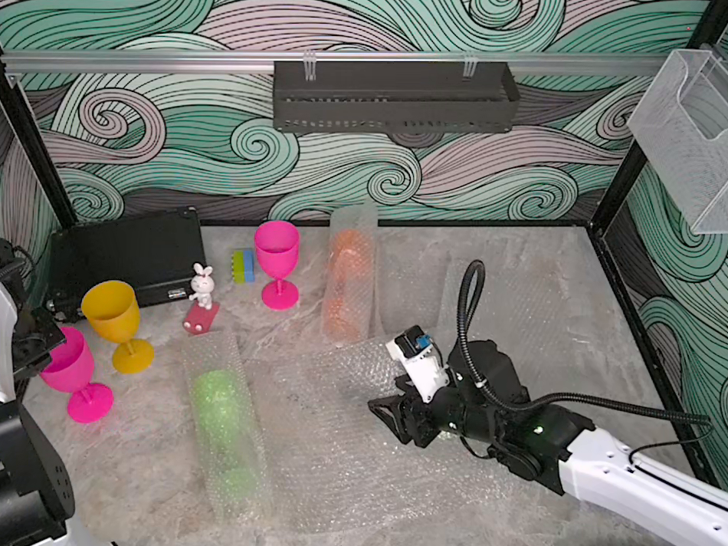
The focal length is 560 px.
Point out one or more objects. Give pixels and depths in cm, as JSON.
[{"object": "green glass in bubble wrap", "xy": [234, 446], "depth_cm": 82.1}, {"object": "pink wine glass", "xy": [278, 249], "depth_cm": 97.0}, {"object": "orange glass in bubble wrap", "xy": [349, 294], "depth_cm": 100.1}, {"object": "green blue small block", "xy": [241, 264], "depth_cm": 114.0}, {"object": "black case box", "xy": [162, 256], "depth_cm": 118.4}, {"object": "white bunny figurine pink base", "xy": [200, 317], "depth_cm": 106.9}]
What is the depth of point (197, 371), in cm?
91.6
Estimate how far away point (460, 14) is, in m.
0.924
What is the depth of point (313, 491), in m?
0.853
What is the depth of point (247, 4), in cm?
92.0
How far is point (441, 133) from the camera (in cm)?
111.4
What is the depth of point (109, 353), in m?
1.025
